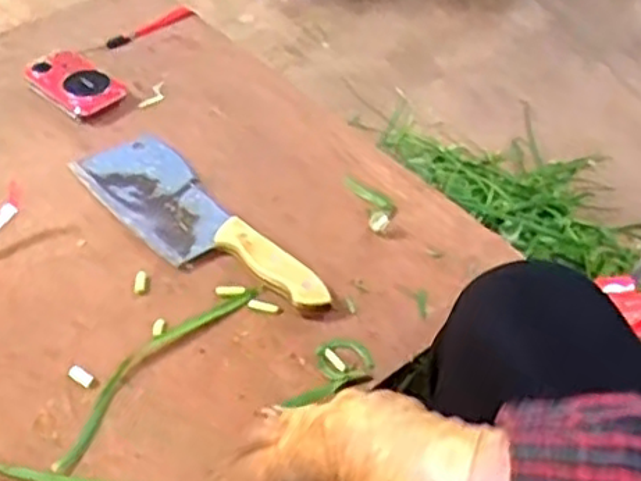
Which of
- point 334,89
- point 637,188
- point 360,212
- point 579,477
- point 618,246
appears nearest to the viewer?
point 579,477

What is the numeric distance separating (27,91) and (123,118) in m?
0.10

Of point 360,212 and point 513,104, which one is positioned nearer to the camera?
point 360,212

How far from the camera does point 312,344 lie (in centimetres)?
62.0

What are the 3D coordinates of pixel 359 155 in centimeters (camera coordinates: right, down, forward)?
(3.7, -8.2, 76.7)

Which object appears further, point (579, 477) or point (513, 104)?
point (513, 104)

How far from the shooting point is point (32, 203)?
709 mm

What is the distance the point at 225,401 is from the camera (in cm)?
58.6

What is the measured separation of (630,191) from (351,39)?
1.896ft

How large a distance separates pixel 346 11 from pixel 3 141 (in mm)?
952

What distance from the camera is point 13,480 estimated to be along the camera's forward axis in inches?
20.98

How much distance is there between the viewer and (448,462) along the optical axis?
0.33 metres

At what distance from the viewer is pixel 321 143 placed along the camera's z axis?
0.77 metres

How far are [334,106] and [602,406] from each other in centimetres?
111.1

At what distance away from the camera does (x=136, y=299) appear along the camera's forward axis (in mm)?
645

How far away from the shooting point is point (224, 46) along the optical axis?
86.3cm

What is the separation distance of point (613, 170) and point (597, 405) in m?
1.03

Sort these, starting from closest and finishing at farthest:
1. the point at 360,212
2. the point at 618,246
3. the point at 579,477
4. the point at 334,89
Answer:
the point at 579,477 < the point at 360,212 < the point at 618,246 < the point at 334,89

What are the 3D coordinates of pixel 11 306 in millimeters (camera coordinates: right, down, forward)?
(-243, 52, 635)

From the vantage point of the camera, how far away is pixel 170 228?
682 mm

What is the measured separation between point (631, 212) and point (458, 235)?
2.104 feet

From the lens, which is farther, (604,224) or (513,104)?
(513,104)

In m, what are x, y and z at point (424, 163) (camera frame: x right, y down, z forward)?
(0.158, -0.117, 1.216)
